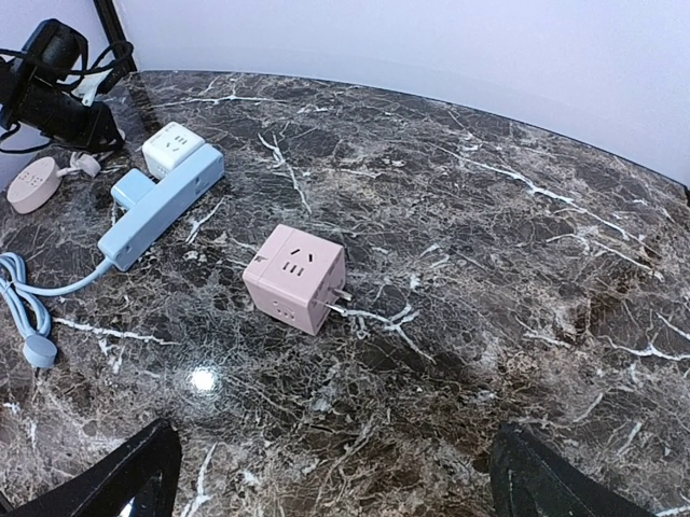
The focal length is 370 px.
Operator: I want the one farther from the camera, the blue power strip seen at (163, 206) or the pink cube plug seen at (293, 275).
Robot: The blue power strip is the more distant one.
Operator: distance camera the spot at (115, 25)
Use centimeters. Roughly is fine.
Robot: It's roughly 61 cm from the lens.
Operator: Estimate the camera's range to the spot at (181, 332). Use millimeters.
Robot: 313 mm from the camera.
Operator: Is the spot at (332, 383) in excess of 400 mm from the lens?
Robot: No.
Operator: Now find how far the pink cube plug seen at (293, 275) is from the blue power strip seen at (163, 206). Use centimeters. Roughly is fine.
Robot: It comes to 18 cm.
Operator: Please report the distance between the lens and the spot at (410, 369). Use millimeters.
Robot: I'd estimate 284 mm.
